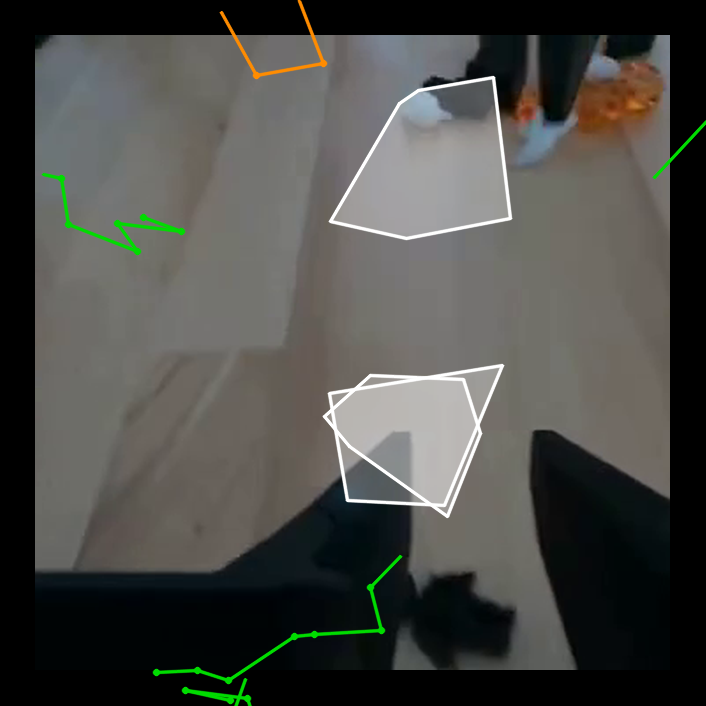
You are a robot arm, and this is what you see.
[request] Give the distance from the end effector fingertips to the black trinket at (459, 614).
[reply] Roughly 48 mm.
